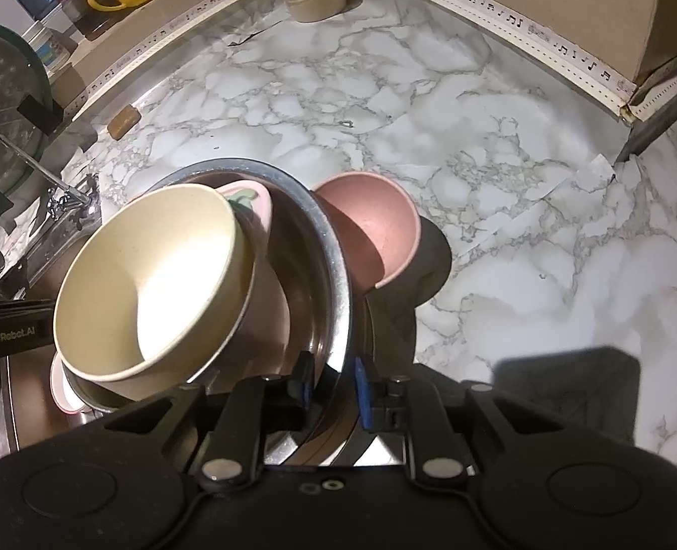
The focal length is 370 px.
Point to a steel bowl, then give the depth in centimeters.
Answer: (329, 238), 16 cm
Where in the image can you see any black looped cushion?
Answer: Black looped cushion not visible.
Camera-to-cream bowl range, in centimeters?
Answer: 19 cm.
